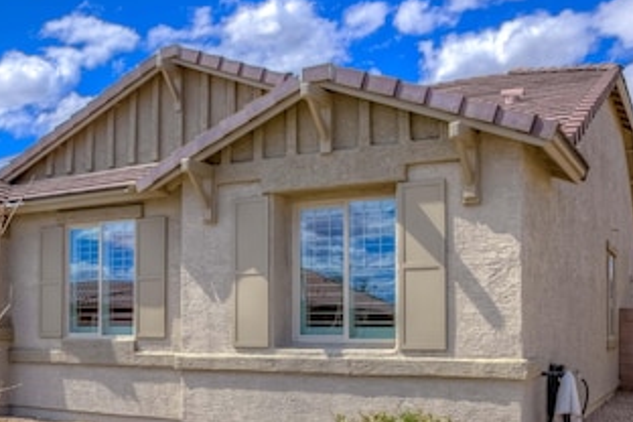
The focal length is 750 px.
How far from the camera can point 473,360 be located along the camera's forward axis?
7.81 metres

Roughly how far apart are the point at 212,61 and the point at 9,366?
546cm

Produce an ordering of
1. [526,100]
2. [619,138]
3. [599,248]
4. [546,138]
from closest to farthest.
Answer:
[546,138] → [526,100] → [599,248] → [619,138]

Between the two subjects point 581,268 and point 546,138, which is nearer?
point 546,138

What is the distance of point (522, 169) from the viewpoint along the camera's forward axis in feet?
26.2

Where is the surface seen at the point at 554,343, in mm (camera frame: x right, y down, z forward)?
(2735, 1576, 9310)

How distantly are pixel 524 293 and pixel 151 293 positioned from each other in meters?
4.51

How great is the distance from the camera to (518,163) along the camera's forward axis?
7953 mm

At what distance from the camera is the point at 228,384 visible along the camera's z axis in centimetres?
878

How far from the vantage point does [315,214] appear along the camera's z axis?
8978 millimetres

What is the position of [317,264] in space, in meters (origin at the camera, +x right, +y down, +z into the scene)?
(0.00, 0.63, 8.85)

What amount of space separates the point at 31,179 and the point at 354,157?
251 inches

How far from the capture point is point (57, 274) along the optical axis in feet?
33.5

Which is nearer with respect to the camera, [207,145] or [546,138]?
[546,138]

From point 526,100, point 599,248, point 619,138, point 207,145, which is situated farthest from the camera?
point 619,138

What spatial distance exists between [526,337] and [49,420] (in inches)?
252

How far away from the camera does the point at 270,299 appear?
28.3 ft

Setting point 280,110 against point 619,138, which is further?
point 619,138

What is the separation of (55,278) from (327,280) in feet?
13.3

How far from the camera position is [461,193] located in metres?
8.12

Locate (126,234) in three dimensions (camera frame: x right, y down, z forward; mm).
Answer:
(-2581, 308, 10038)

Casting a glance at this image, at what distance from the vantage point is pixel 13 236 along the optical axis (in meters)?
10.7

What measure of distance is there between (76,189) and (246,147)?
8.78ft
